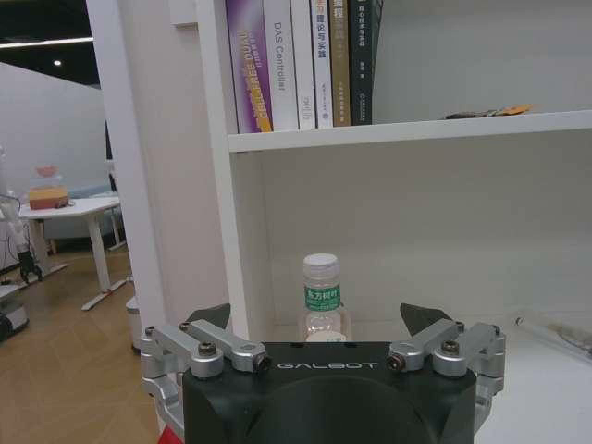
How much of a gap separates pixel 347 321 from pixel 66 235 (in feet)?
16.16

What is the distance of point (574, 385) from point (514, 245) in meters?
0.24

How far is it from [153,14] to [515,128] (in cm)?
56.7

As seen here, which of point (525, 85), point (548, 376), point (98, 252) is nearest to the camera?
point (548, 376)

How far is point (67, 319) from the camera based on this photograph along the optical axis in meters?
2.56

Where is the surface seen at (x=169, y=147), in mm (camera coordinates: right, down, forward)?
(-221, -140, 638)

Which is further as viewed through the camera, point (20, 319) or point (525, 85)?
point (20, 319)

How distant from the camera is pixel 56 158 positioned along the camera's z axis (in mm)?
4178

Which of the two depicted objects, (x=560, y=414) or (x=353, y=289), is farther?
(x=353, y=289)

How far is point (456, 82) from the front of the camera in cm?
58.7

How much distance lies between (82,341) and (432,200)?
235.9cm

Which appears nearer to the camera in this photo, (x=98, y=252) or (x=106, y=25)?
(x=106, y=25)

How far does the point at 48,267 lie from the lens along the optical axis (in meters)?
3.55

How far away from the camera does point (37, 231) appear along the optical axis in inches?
131.75

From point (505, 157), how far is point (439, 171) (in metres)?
0.11

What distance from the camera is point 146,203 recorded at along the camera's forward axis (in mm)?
653

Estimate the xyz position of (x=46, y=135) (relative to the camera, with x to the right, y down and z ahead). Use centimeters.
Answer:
(-281.2, -103.9, 408.7)

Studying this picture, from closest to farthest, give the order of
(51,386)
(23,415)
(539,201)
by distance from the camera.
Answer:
(539,201)
(23,415)
(51,386)

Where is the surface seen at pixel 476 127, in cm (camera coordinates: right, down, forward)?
(18.7, -10.4, 37.5)

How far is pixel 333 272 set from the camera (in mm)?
407

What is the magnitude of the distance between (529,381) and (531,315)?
0.647 feet

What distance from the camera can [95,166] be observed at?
479.6 cm

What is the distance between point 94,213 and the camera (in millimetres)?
2743
